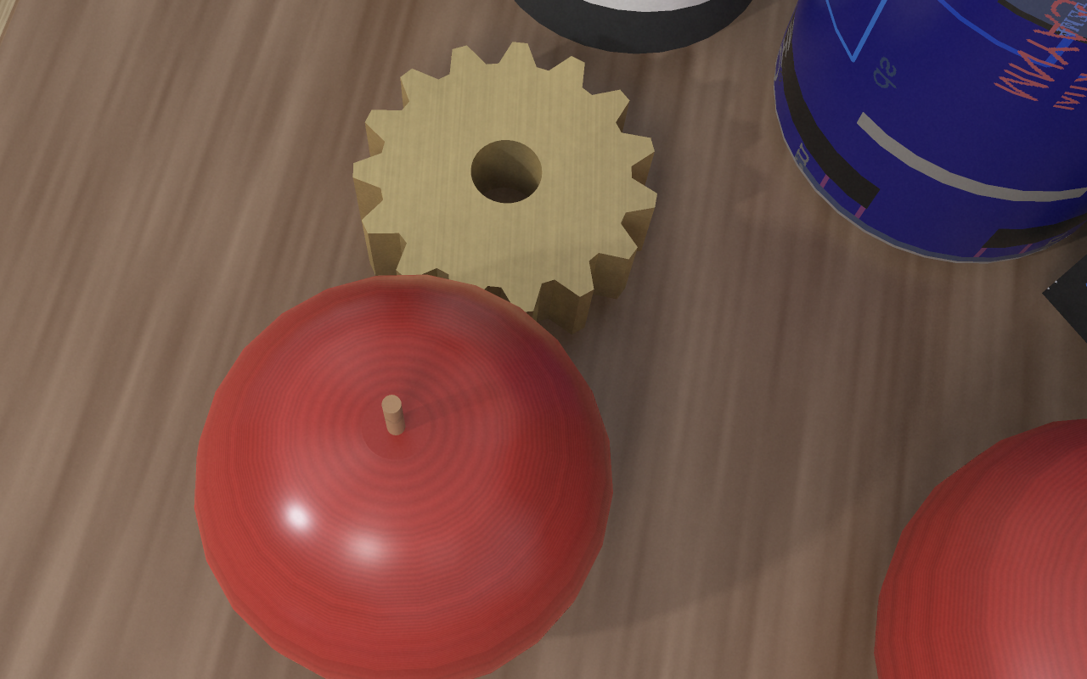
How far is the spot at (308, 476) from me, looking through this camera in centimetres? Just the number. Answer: 16.3
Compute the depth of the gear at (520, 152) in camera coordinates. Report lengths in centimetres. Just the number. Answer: 23.0
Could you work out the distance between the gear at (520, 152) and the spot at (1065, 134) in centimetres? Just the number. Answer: 9.5
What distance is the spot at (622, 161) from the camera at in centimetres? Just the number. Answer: 22.7
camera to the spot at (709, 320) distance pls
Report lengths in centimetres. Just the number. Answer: 23.7
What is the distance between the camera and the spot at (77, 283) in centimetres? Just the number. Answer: 23.3
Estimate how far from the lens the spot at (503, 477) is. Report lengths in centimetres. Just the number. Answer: 16.6
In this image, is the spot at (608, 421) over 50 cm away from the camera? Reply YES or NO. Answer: NO.
